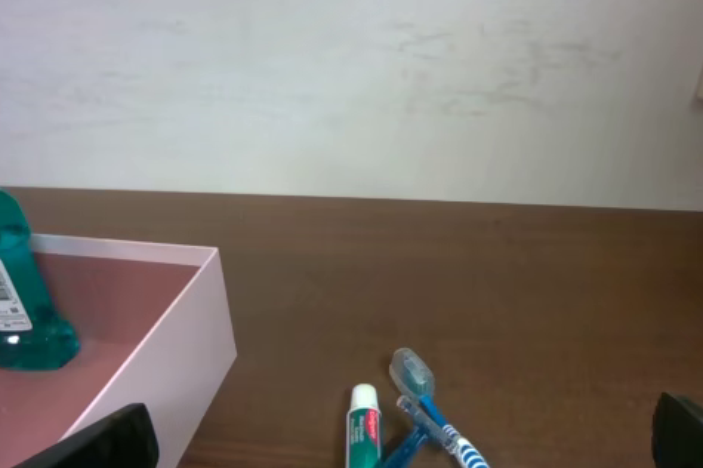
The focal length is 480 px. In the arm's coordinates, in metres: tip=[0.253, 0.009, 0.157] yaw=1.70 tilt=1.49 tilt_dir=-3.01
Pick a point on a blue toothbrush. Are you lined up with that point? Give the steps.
Blue toothbrush: at (410, 373)
Going straight down, the gripper lands: below the image
Error right in the image ≈ 0.020 m
Error up in the image ≈ 0.176 m
Image right, in the arm's axes = (cos(yaw), sin(yaw)) = (cos(1.70), sin(1.70)) = (-0.129, 0.992)
Image up, in the arm's axes = (-sin(yaw), cos(yaw)) = (-0.992, -0.129)
Move = error right × image right + error up × image up = 0.020 × (-0.129, 0.992) + 0.176 × (-0.992, -0.129) = (-0.177, -0.003) m
New position = tip + move = (0.253, 0.009) + (-0.177, -0.003) = (0.076, 0.006) m
Distance to move = √((-0.177)² + (-0.003)²) = 0.177 m
Lined up (within 0.02 m)? 0.177 ≥ 0.02, so no
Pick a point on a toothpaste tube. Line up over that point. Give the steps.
Toothpaste tube: at (364, 434)
Going straight down, the gripper lands: below the image
Error right in the image ≈ -0.008 m
Error up in the image ≈ 0.122 m
Image right, in the arm's axes = (cos(yaw), sin(yaw)) = (cos(1.70), sin(1.70)) = (-0.129, 0.992)
Image up, in the arm's axes = (-sin(yaw), cos(yaw)) = (-0.992, -0.129)
Move = error right × image right + error up × image up = -0.008 × (-0.129, 0.992) + 0.122 × (-0.992, -0.129) = (-0.120, -0.024) m
New position = tip + move = (0.253, 0.009) + (-0.120, -0.024) = (0.133, -0.015) m
Distance to move = √((-0.120)² + (-0.024)²) = 0.122 m
Lined up already (within 0.02 m)? 0.122 ≥ 0.02, so no
